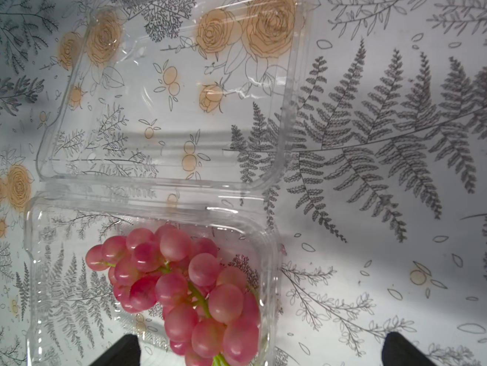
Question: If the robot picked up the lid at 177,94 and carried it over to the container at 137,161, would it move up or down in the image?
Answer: Down.

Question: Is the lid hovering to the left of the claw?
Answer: Yes.

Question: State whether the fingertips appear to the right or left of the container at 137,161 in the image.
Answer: Right.

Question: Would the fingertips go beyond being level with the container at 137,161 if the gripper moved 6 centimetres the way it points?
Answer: No.

